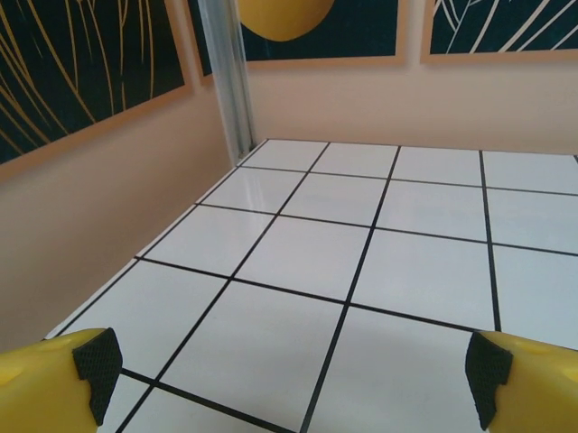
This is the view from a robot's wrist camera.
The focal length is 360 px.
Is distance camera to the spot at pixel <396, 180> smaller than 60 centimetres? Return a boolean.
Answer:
True
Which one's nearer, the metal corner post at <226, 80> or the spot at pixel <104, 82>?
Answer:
spot at pixel <104, 82>
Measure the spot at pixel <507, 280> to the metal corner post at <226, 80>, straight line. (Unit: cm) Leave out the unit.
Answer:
44.1
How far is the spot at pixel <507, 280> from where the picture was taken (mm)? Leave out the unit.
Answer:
267
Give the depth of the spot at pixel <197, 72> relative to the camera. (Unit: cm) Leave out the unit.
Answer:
48.3
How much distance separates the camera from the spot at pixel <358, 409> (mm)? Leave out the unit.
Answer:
198
